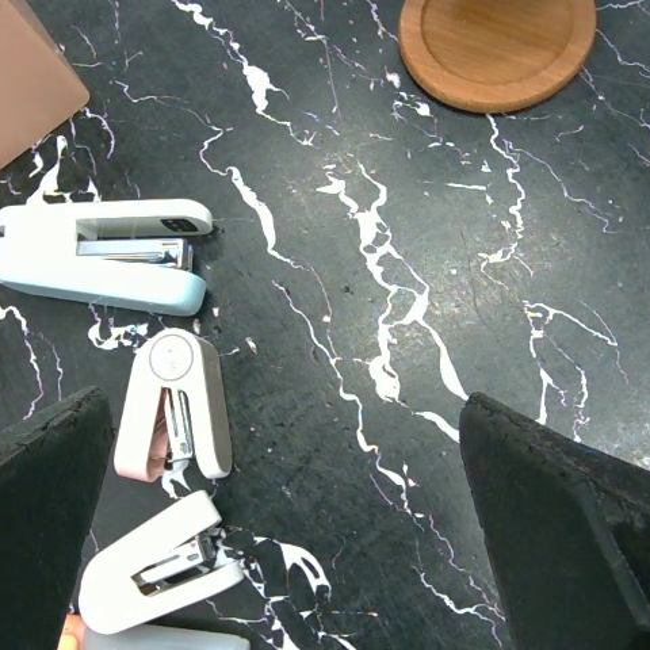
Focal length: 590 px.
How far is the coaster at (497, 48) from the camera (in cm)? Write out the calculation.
True size ≈ 8.4 cm
Edge pixels: (401, 56), (587, 56)
Apparent size = 587 − 401 = 186 px
Distance from the camera = focal length × true size ÷ apparent size = 590 × 8.4 ÷ 186 = 26.6 cm
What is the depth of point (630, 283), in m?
0.250
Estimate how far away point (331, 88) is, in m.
0.290
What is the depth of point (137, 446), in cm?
25.0
